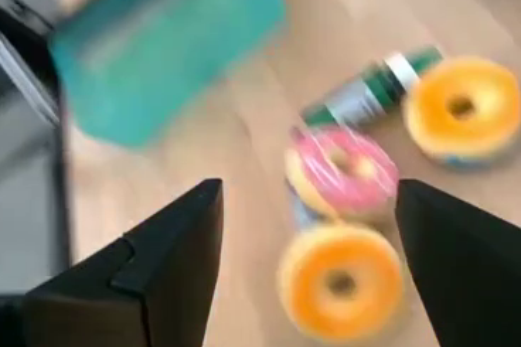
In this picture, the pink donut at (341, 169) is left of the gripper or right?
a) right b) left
a
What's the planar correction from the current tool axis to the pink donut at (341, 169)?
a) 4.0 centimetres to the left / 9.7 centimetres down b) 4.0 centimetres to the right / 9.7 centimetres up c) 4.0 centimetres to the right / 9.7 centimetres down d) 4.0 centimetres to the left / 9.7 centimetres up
c
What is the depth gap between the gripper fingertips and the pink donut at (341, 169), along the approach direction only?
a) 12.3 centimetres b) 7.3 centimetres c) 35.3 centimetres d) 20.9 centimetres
d
